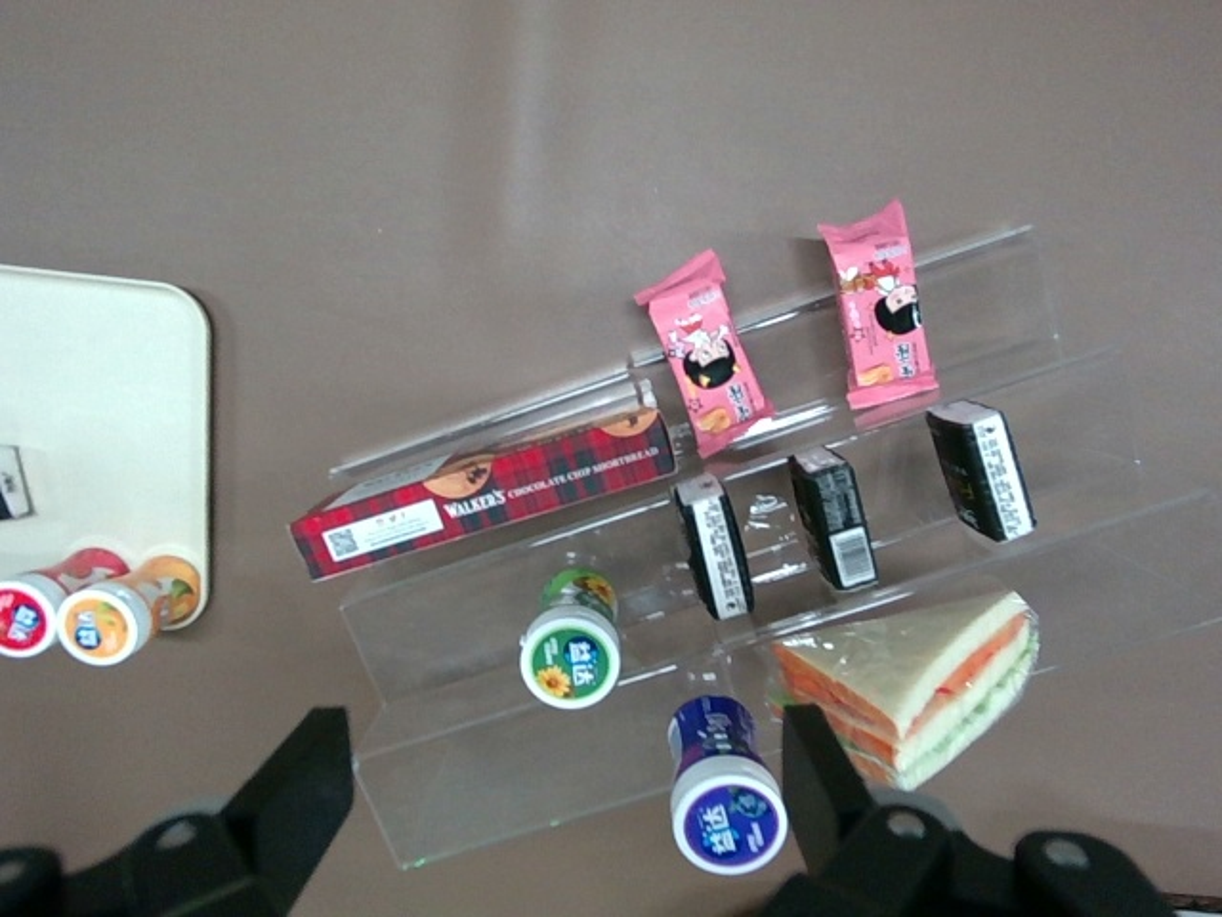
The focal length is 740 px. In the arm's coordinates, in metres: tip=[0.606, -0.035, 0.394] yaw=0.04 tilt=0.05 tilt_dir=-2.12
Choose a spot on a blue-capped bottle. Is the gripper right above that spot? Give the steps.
Blue-capped bottle: at (724, 791)
Going straight down, the gripper lands at: (619, 465)
Offset right in the image ≈ 0.051 m
Offset up in the image ≈ -0.135 m
Image right, in the arm's axes = (cos(yaw), sin(yaw)) = (cos(0.04), sin(0.04)) = (0.999, 0.040)
Image up, in the arm's axes = (-sin(yaw), cos(yaw)) = (-0.040, 0.999)
Move = offset right · image right + offset up · image up = 0.051 · (0.999, 0.040) + (-0.135) · (-0.040, 0.999) = (0.056, -0.133) m
Goal = tip + move = (0.606, -0.035) + (0.056, -0.133) = (0.662, -0.168) m
Length of the move = √(0.056² + (-0.133)²) = 0.144 m
Lined up (within 0.02 m)? 0.144 ≥ 0.02, so no
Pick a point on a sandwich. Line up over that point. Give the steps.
Sandwich: at (917, 681)
Going straight down, the gripper lands at: (619, 465)
Offset right in the image ≈ 0.137 m
Offset up in the image ≈ -0.079 m
Image right, in the arm's axes = (cos(yaw), sin(yaw)) = (cos(0.04), sin(0.04)) = (0.999, 0.040)
Image up, in the arm's axes = (-sin(yaw), cos(yaw)) = (-0.040, 0.999)
Move = offset right · image right + offset up · image up = 0.137 · (0.999, 0.040) + (-0.079) · (-0.040, 0.999) = (0.140, -0.073) m
Goal = tip + move = (0.606, -0.035) + (0.140, -0.073) = (0.746, -0.108) m
Length of the move = √(0.140² + (-0.073)²) = 0.158 m
Lined up to begin with (within 0.02 m)? 0.158 ≥ 0.02, so no
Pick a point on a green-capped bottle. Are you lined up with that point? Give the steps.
Green-capped bottle: at (569, 652)
Going straight down, the gripper lands at: (619, 465)
Offset right in the image ≈ -0.027 m
Offset up in the image ≈ -0.094 m
Image right, in the arm's axes = (cos(yaw), sin(yaw)) = (cos(0.04), sin(0.04)) = (0.999, 0.040)
Image up, in the arm's axes = (-sin(yaw), cos(yaw)) = (-0.040, 0.999)
Move = offset right · image right + offset up · image up = -0.027 · (0.999, 0.040) + (-0.094) · (-0.040, 0.999) = (-0.023, -0.095) m
Goal = tip + move = (0.606, -0.035) + (-0.023, -0.095) = (0.583, -0.130) m
Length of the move = √((-0.023)² + (-0.095)²) = 0.098 m
Lined up (within 0.02 m)? 0.098 ≥ 0.02, so no
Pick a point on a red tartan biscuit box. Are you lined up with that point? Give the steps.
Red tartan biscuit box: at (482, 501)
Going straight down, the gripper lands at: (619, 465)
Offset right in the image ≈ -0.084 m
Offset up in the image ≈ -0.021 m
Image right, in the arm's axes = (cos(yaw), sin(yaw)) = (cos(0.04), sin(0.04)) = (0.999, 0.040)
Image up, in the arm's axes = (-sin(yaw), cos(yaw)) = (-0.040, 0.999)
Move = offset right · image right + offset up · image up = -0.084 · (0.999, 0.040) + (-0.021) · (-0.040, 0.999) = (-0.083, -0.024) m
Goal = tip + move = (0.606, -0.035) + (-0.083, -0.024) = (0.523, -0.059) m
Length of the move = √((-0.083)² + (-0.024)²) = 0.086 m
Lined up (within 0.02 m)? 0.086 ≥ 0.02, so no
